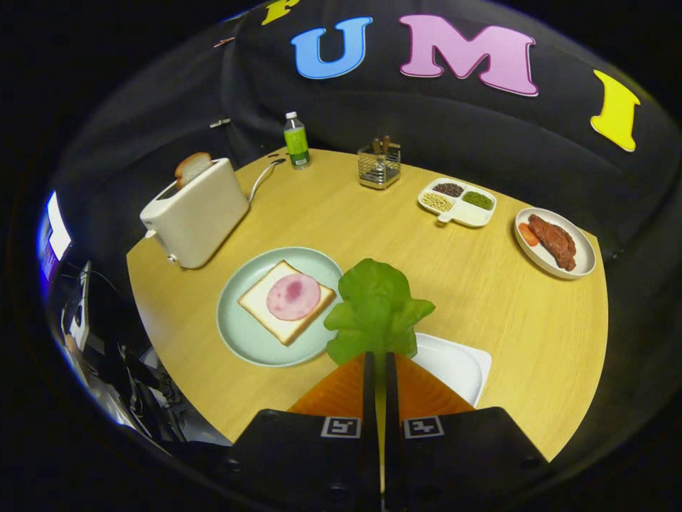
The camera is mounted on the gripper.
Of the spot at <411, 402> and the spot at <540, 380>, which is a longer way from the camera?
The spot at <540, 380>

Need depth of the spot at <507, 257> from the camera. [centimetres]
~32.8 centimeters

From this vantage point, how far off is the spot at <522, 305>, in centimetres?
~26.4 centimeters

